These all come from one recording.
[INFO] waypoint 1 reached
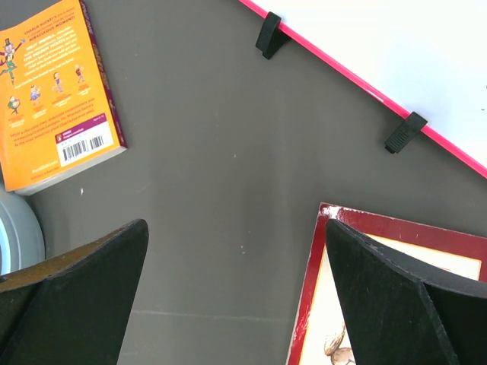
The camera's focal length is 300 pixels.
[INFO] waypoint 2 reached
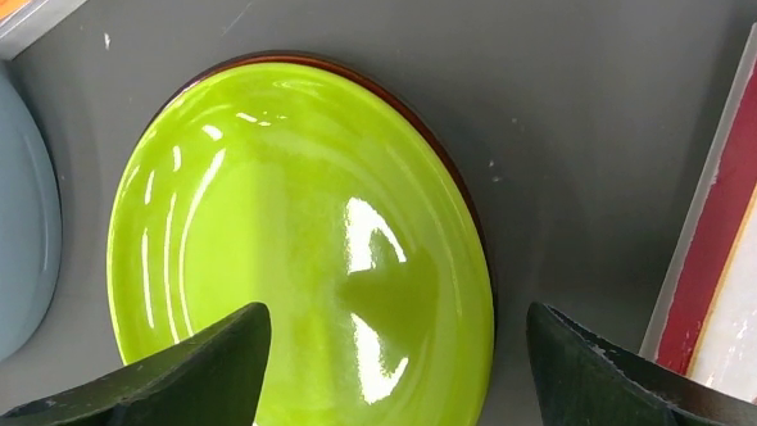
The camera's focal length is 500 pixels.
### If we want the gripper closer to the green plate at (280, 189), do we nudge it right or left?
left

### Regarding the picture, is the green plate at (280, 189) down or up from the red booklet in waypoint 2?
up

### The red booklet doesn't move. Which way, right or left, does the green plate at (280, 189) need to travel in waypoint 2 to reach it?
right

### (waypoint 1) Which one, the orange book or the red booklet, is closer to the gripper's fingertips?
the red booklet

